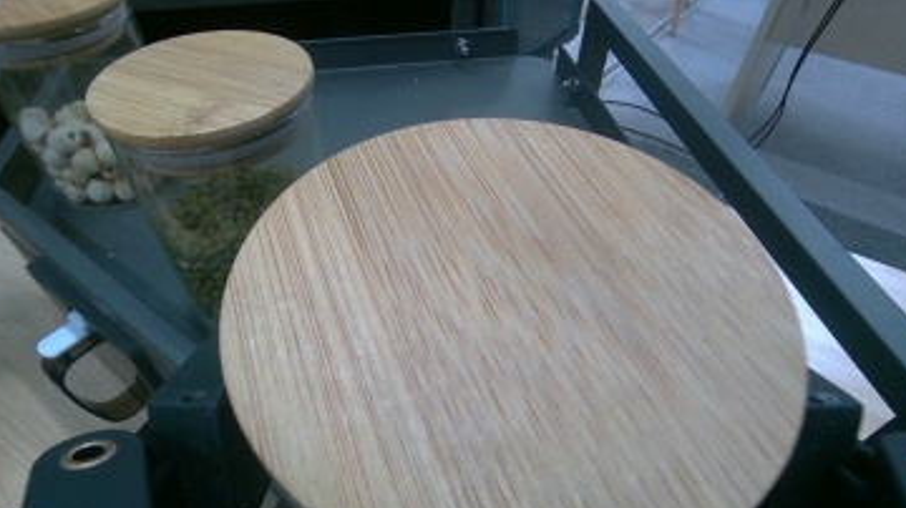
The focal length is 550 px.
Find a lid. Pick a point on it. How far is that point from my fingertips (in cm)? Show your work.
Where the fingertips would meet: pixel (470, 331), depth ≈ 11.2 cm
Lid: pixel (512, 338), depth ≈ 6.8 cm
Ahead = object depth - fingertip depth = 6.8 - 11.2 = -4.4 cm
Right of the fingertips ≈ 0.2 cm
Down from the fingertips ≈ -0.2 cm
Total distance = √(ahead² + right² + down²) = √((-4.4)² + 0.2² + (-0.2)²) = 4.4 cm
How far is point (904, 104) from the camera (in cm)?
192.7
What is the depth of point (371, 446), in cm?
6.0
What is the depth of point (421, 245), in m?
0.078
